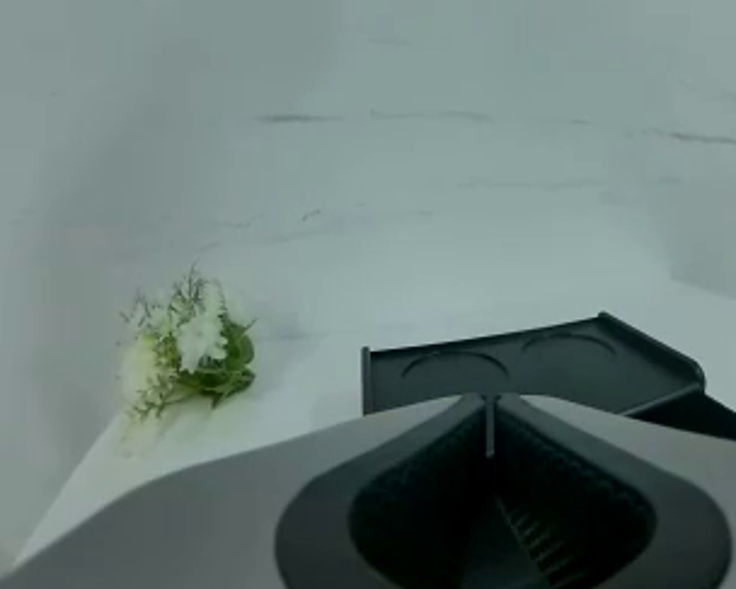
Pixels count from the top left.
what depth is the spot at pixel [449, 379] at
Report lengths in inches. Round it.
11 inches
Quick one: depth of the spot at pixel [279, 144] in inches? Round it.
19 inches
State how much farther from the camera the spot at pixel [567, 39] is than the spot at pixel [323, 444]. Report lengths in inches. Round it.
14 inches
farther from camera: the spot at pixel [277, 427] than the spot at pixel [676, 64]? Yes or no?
no
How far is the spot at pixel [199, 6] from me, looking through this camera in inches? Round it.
16 inches
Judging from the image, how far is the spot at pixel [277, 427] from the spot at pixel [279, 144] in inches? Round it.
13 inches
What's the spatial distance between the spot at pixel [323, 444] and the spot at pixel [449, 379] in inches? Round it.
8 inches
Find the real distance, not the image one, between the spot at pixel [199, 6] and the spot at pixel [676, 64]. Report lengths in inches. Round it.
33 inches
